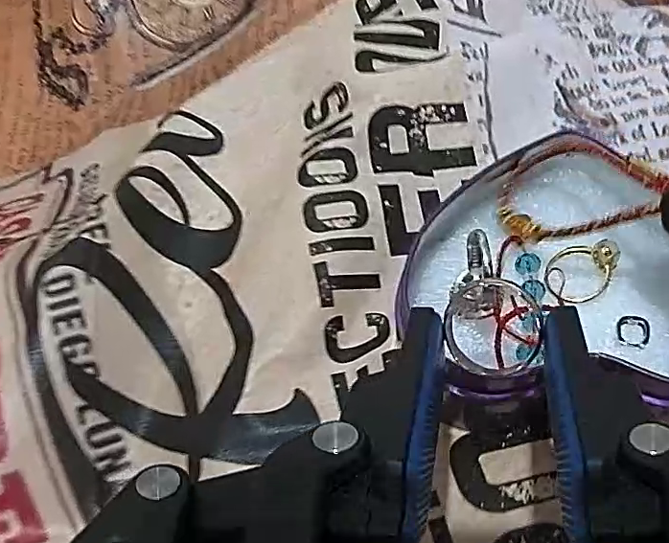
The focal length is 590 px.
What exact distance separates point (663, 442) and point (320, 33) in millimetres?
249

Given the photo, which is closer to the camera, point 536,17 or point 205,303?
point 205,303

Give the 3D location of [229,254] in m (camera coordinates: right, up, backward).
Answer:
(-0.040, 0.006, -0.224)

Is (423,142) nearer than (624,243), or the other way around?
(624,243)

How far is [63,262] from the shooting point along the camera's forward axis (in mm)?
204

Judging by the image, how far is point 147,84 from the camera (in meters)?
0.391

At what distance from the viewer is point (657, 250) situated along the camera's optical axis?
0.162 metres

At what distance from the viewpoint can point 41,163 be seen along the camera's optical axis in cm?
38.0

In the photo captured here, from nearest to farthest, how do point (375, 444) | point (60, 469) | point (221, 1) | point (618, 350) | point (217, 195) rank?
point (375, 444)
point (618, 350)
point (60, 469)
point (217, 195)
point (221, 1)

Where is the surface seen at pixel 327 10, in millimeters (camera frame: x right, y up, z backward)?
(-9, 148, -316)

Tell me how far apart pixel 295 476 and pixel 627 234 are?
0.448 feet

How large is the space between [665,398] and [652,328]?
0.94 inches

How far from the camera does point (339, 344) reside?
0.188 metres

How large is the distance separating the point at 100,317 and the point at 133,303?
0.048ft

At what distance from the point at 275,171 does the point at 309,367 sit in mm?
84

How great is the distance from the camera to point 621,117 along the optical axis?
21.7 centimetres

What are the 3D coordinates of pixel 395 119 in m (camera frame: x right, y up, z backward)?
(0.023, 0.058, -0.220)

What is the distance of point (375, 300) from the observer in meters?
0.196

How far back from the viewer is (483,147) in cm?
22.2

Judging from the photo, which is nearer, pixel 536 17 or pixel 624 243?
pixel 624 243

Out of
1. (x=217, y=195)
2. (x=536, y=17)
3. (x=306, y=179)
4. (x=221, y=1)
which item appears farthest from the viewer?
(x=221, y=1)

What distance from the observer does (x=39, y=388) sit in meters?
0.184

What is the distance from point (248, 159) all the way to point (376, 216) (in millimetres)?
70
